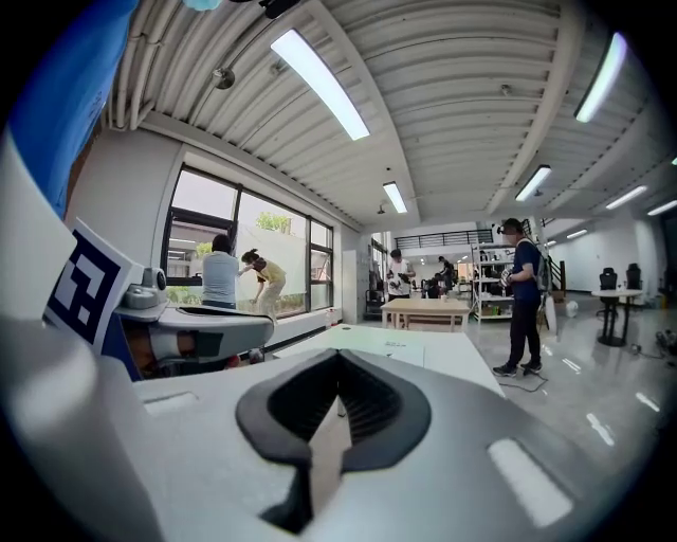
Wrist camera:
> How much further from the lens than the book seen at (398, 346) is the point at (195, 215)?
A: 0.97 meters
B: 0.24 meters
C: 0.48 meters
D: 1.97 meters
A
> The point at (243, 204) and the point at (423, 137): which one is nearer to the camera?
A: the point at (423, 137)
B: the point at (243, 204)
A
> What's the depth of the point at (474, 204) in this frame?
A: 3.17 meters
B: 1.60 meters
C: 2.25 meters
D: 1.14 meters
A
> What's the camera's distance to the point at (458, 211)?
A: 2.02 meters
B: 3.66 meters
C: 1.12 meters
B
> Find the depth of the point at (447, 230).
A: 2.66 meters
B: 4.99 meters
B
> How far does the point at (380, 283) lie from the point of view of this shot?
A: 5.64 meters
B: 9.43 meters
A
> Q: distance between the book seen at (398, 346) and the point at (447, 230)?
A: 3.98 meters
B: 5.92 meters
B
